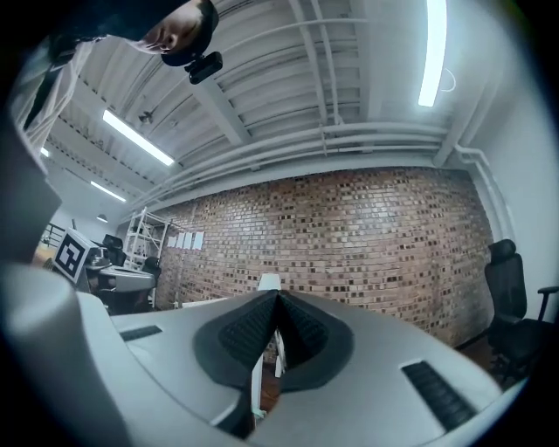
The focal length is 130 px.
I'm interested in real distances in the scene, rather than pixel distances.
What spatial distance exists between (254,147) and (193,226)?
1.589m

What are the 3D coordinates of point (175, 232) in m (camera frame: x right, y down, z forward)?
(-1.957, 0.192, 2.080)

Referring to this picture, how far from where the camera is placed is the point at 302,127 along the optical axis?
1.491 meters

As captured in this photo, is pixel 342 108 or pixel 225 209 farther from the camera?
pixel 225 209

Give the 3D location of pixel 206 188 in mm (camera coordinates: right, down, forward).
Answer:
(-1344, -631, 2172)

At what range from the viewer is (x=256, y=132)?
1580 millimetres

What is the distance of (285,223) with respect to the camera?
1.463m

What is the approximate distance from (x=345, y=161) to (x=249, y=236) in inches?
60.24

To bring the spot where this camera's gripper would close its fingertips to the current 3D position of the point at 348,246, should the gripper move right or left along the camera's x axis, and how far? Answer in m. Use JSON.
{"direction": "right", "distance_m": 0.664}

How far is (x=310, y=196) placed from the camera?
1.475 metres

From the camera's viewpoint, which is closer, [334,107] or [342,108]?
[334,107]

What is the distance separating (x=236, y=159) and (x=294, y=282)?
6.040 feet

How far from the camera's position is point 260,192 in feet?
5.672

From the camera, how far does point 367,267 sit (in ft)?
3.417

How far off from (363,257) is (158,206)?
445.6 cm

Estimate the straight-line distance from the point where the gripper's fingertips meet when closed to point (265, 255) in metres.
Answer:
1.347

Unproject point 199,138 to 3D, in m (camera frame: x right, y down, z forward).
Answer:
(-1.206, -1.265, 1.580)

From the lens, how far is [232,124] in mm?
1226

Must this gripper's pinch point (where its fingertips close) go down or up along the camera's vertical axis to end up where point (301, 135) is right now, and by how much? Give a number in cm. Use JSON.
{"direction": "up", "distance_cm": 97.9}

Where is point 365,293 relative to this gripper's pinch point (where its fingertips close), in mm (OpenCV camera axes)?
(778, 590, 861)

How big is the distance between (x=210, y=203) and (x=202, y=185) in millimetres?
597

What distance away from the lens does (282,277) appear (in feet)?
4.165

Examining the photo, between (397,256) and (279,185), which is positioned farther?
(279,185)

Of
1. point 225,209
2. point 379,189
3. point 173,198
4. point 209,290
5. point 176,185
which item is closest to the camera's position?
point 379,189

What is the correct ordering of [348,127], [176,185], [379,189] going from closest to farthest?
[348,127] → [379,189] → [176,185]

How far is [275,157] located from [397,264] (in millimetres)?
1874

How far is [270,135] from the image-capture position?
162.9cm
